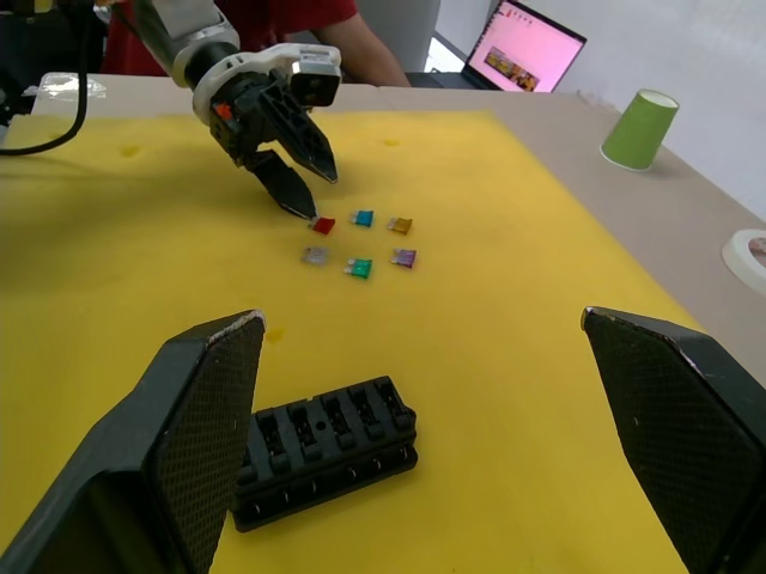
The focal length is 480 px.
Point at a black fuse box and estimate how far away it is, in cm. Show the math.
Pixel: (317, 449)
Edges: (299, 401), (335, 496)
Size in pixels = √((335 - 299)² + (496 - 401)²) = 102 px
Real size ≈ 4.6 cm
Distance = focal length × real size / size in pixels = 480 × 4.6 / 102 = 21.6 cm
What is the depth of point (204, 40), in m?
0.341
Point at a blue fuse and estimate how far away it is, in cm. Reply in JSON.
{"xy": [363, 218], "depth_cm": 37.8}
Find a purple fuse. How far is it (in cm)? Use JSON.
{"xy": [402, 256], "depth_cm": 35.3}
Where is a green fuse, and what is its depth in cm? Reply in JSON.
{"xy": [360, 268], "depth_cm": 33.7}
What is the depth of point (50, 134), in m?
0.394
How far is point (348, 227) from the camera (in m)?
0.371
